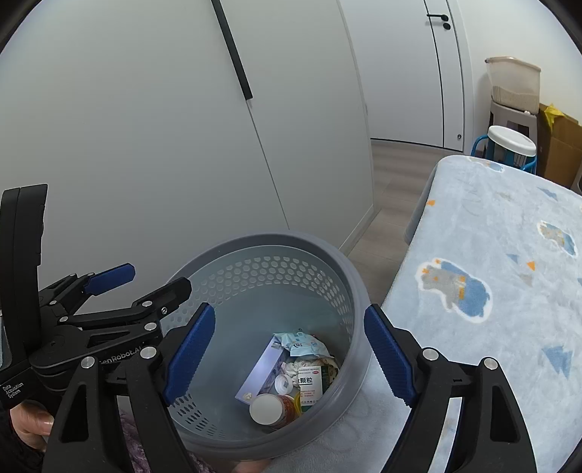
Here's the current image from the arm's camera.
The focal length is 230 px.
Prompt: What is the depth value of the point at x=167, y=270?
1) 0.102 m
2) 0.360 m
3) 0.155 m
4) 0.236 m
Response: 2)

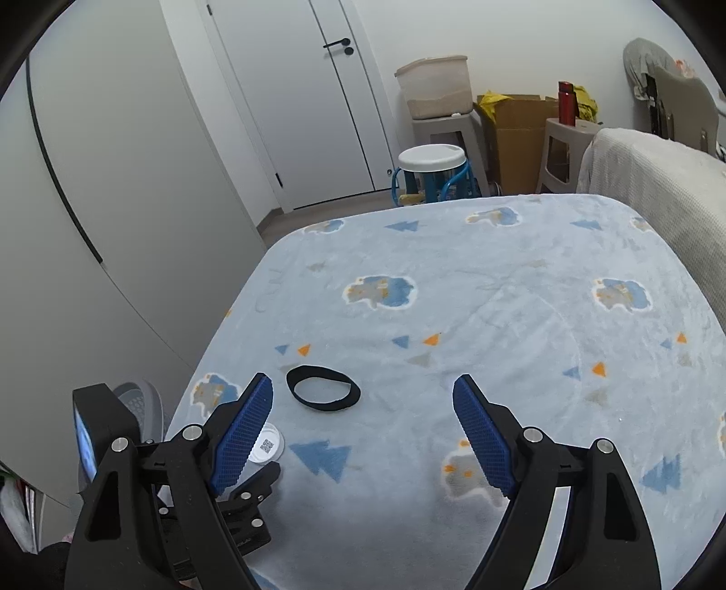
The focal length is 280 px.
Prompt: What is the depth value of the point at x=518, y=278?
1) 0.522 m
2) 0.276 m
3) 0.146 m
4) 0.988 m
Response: 2)

